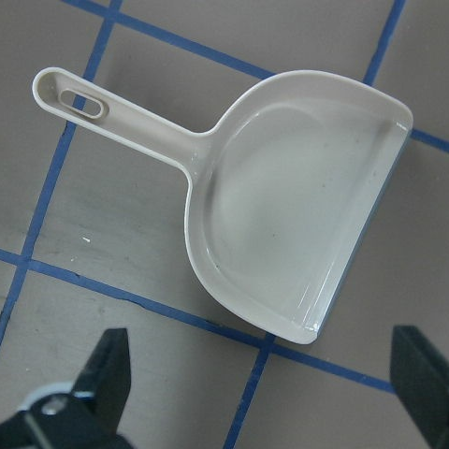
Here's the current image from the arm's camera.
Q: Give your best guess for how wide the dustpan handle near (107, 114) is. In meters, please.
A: 0.029
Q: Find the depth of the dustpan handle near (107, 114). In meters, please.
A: 0.324
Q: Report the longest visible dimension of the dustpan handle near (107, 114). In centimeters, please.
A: 13.0
